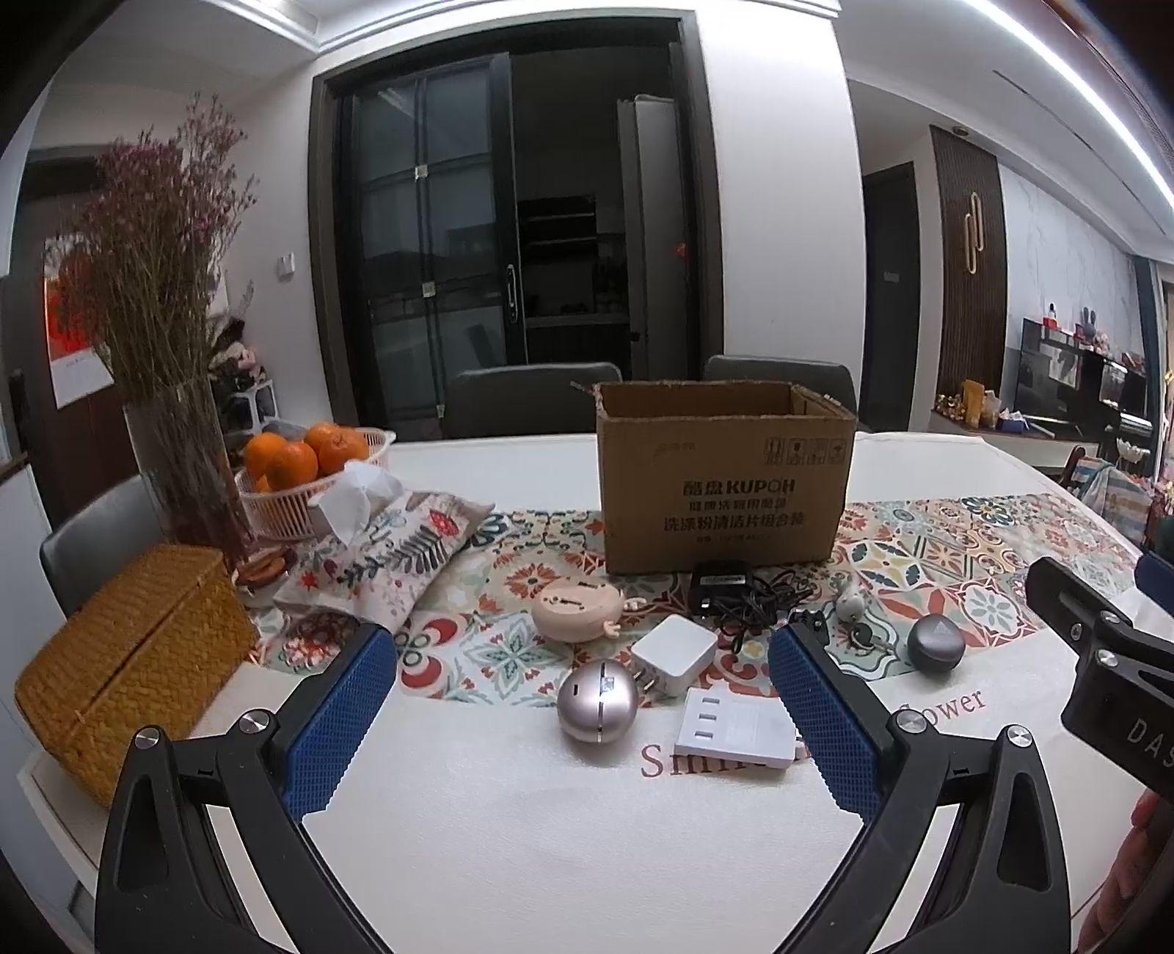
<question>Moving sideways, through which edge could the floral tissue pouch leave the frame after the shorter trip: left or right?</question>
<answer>left</answer>
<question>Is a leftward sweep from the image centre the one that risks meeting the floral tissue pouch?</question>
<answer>yes</answer>
